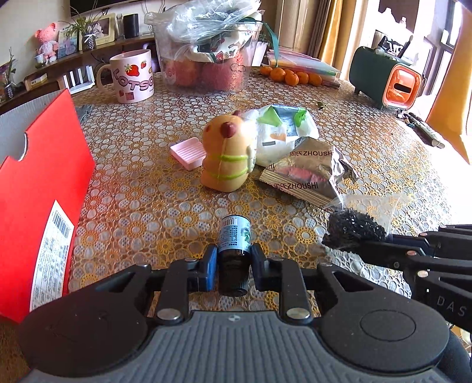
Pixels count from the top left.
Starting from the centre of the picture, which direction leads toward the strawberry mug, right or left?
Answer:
Left
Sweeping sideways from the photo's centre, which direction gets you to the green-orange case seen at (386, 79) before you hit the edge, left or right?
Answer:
Right
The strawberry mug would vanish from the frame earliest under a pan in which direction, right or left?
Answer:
Right
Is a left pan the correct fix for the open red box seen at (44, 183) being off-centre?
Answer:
Yes
